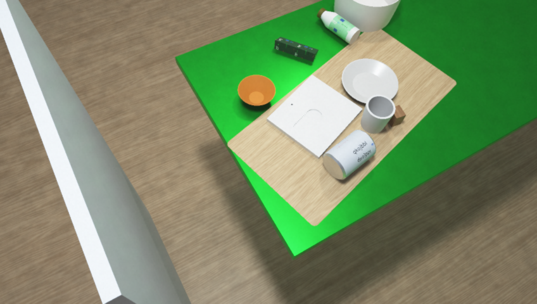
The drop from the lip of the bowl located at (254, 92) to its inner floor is 3.3 centimetres.
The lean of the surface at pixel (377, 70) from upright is 60 deg.
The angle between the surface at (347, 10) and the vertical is 4 deg.
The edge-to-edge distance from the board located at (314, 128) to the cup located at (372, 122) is 1.2 centimetres.
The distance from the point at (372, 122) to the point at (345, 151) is 12.4 centimetres.
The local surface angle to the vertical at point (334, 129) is 90 deg.
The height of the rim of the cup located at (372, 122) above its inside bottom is 7.4 centimetres.
